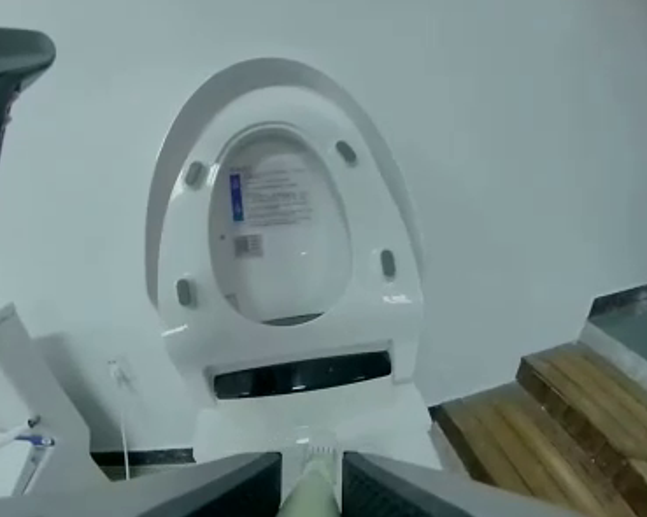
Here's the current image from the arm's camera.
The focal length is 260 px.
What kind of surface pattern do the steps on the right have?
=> They have a brown, wood-like grain with lighter and darker streaks.
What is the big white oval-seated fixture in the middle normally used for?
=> It is a toilet, normally used for sitting on to relieve yourself.
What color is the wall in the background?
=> The wall is plain white or pale grey.
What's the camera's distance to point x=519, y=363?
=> 760mm
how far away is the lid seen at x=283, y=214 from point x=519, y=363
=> 927mm
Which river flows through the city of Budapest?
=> The Danube flows through Budapest.
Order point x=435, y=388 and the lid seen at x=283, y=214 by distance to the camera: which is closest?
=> the lid seen at x=283, y=214
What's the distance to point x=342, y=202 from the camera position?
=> 396mm
